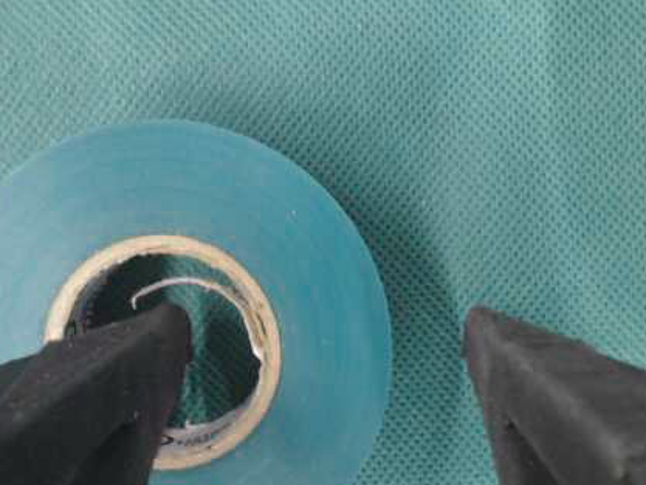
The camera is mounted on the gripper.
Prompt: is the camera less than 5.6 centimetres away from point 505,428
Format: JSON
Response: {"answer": false}

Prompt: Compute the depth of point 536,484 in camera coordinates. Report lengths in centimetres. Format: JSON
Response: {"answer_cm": 12.7}

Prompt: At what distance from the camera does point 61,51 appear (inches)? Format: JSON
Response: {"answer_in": 6.9}

